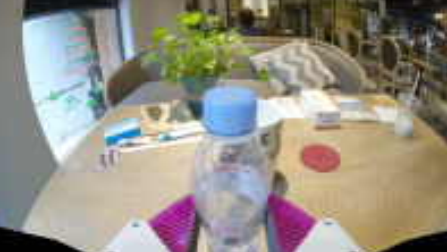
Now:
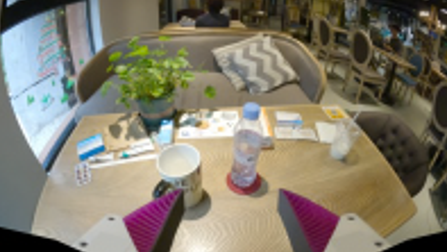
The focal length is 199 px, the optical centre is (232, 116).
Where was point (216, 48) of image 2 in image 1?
[254, 55]
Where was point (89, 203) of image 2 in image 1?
[112, 189]
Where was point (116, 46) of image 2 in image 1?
[149, 52]
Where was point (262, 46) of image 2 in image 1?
[300, 51]
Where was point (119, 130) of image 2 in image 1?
[159, 112]
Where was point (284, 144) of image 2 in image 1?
[350, 124]
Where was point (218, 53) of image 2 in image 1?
[257, 59]
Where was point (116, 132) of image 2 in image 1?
[156, 115]
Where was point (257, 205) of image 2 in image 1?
[343, 181]
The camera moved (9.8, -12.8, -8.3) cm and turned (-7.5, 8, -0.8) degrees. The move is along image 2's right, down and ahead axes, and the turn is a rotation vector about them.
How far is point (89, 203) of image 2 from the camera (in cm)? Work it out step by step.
Match in image 1: (112, 189)
Lens distortion: too large to triangulate
Estimated depth ≈ 37.7 cm
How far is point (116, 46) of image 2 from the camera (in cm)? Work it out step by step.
Match in image 1: (149, 52)
Lens distortion: too large to triangulate
Estimated depth ≈ 142.9 cm
